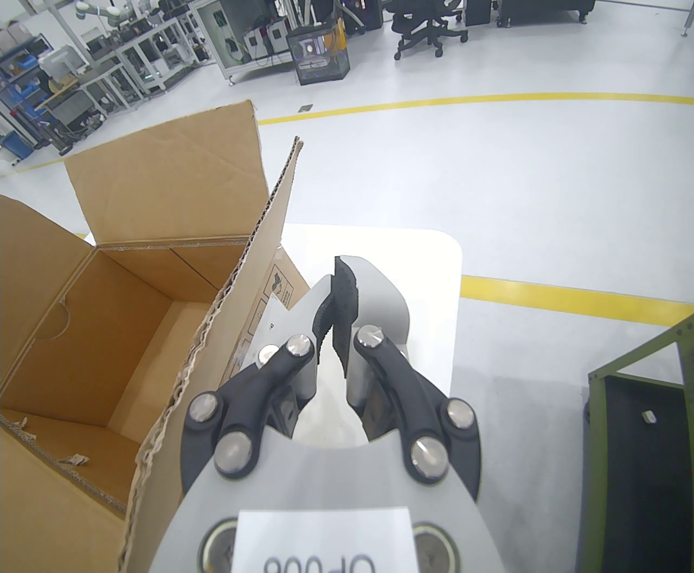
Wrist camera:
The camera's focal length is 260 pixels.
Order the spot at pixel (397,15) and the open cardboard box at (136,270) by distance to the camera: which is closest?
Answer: open cardboard box at (136,270)
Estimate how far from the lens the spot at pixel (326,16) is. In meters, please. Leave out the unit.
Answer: 2.501
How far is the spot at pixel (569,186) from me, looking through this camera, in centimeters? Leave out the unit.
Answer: 109.3
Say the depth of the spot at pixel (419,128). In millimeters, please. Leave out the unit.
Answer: 1608
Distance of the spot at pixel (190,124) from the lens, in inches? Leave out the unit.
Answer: 9.4
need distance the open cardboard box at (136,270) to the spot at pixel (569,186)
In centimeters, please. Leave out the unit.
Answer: 159.4
